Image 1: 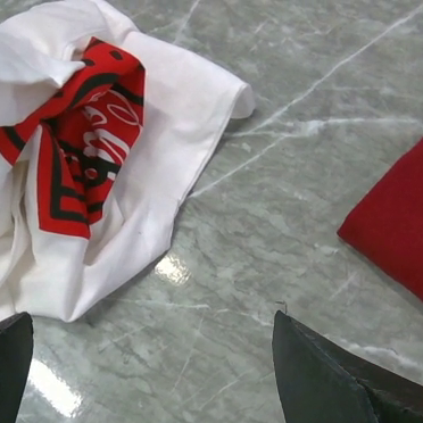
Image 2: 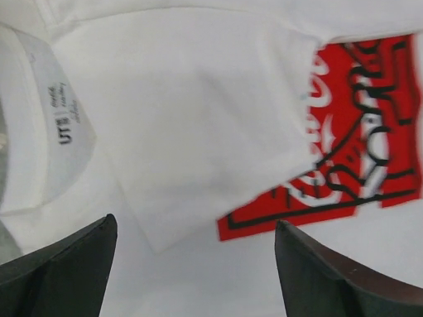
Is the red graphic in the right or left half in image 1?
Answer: left
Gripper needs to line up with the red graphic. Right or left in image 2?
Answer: right
